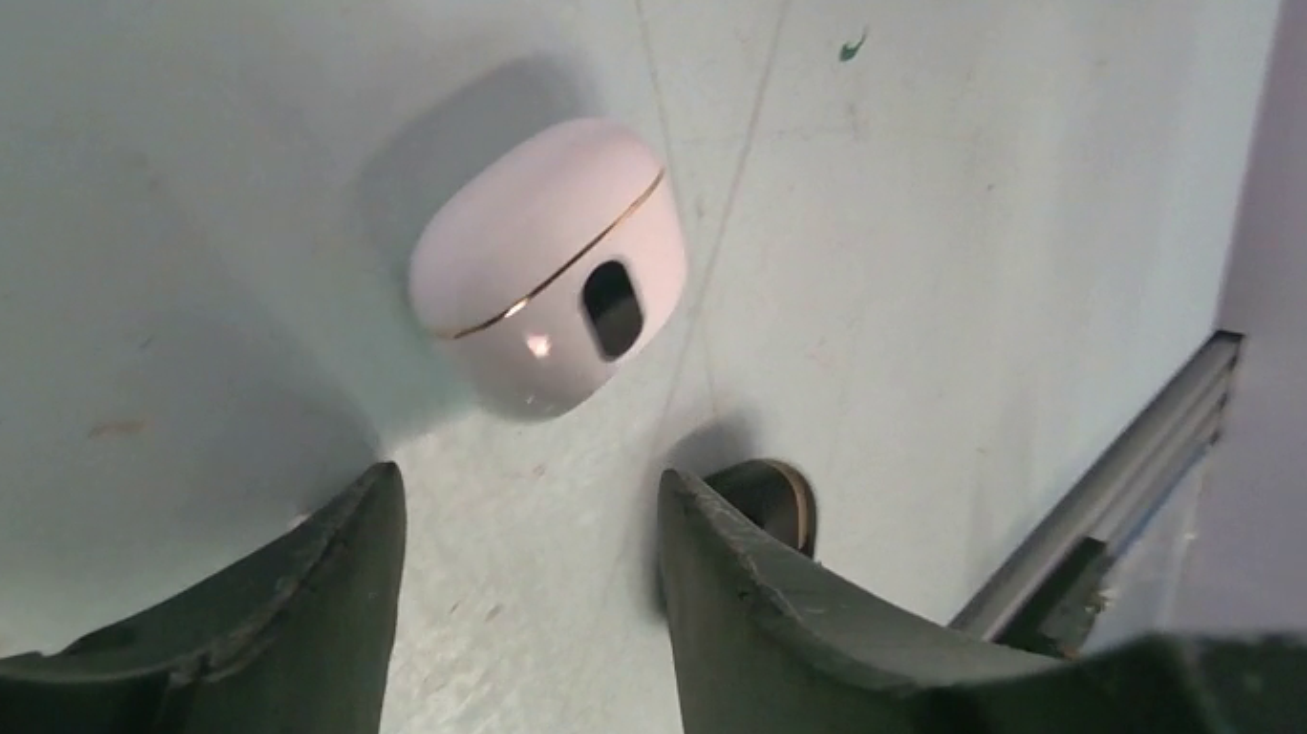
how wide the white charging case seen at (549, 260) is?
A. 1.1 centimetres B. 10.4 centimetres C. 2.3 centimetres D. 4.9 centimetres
D
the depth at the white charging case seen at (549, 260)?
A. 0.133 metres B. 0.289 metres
A
